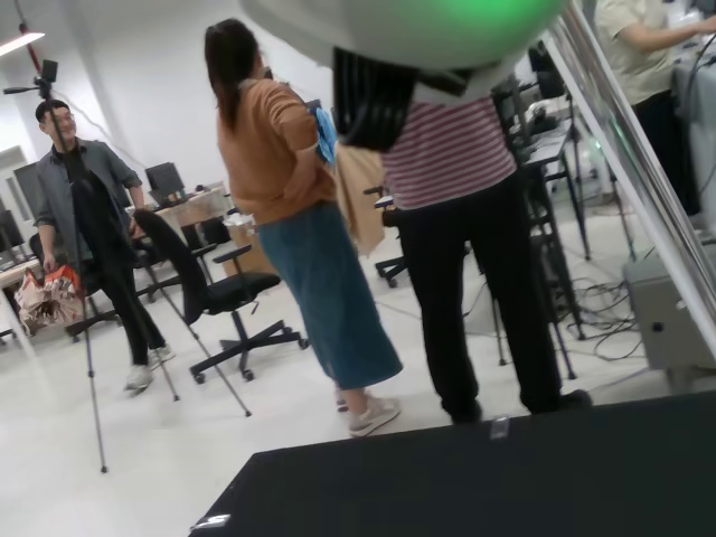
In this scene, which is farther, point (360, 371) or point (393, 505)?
point (360, 371)

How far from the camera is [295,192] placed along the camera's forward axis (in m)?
2.096

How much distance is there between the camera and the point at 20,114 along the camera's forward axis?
789.1 cm

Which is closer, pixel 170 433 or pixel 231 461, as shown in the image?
pixel 231 461

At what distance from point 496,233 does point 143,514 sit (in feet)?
5.434

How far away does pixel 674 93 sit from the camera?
295.5 cm

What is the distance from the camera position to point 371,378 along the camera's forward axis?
2.281 metres

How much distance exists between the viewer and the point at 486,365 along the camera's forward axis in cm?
281.6

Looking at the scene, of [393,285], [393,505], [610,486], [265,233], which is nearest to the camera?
[610,486]

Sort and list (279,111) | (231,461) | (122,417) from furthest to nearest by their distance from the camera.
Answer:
(122,417) > (231,461) > (279,111)

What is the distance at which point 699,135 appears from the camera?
2.739 meters

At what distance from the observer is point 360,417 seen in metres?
2.553

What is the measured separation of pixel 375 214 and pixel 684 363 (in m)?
2.744

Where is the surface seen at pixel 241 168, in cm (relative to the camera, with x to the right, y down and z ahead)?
(-36.9, -31.3, 210.3)

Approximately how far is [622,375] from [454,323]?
733 millimetres

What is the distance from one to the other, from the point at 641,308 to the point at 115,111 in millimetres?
6592

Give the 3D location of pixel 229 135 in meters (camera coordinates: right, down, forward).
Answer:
(-0.398, -0.408, 2.078)

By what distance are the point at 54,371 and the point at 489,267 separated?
13.342 ft

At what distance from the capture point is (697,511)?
0.567 metres

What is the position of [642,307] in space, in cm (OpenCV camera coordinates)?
(84.5, 11.2, 206.9)

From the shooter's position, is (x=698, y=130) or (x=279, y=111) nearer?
(x=279, y=111)

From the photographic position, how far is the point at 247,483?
2.812 feet

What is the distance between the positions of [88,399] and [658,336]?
322.6 centimetres
